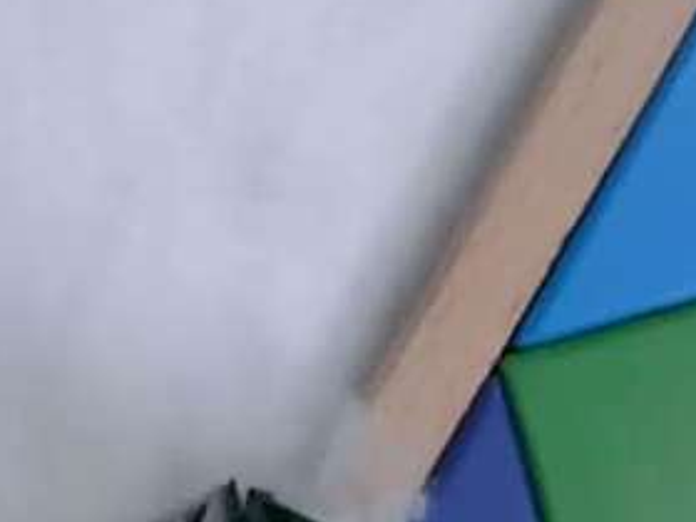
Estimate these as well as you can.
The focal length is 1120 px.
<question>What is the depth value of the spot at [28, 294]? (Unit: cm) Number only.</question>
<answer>12.7</answer>
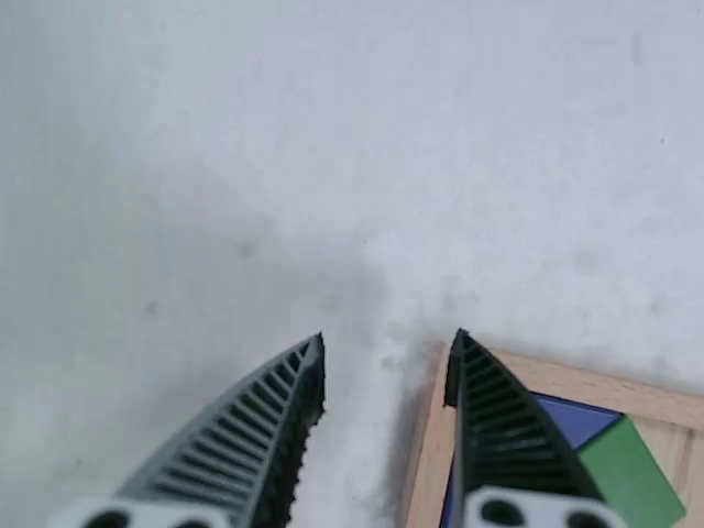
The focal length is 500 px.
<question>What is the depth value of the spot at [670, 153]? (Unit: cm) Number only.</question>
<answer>16.4</answer>
